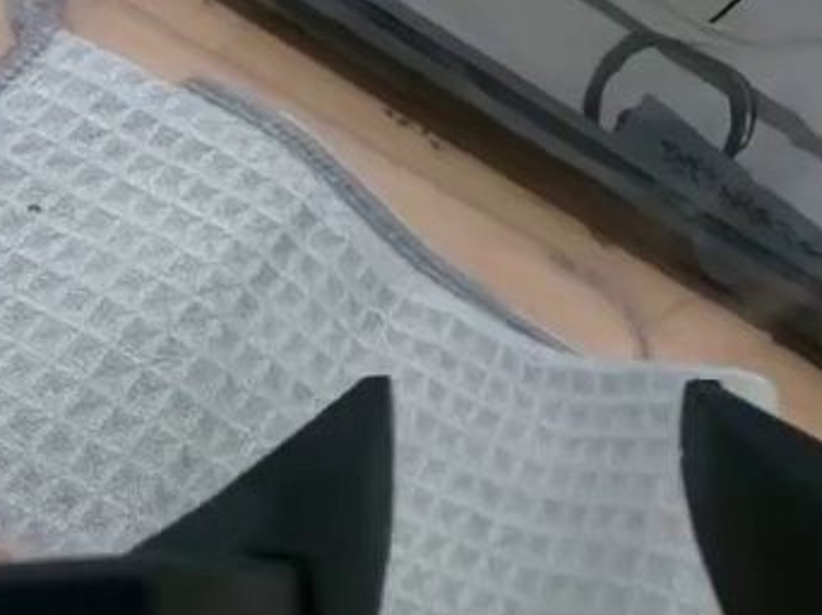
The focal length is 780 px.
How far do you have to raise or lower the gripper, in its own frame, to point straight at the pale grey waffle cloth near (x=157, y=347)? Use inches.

0.9 inches down

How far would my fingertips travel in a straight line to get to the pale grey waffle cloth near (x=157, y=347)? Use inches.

4.4 inches

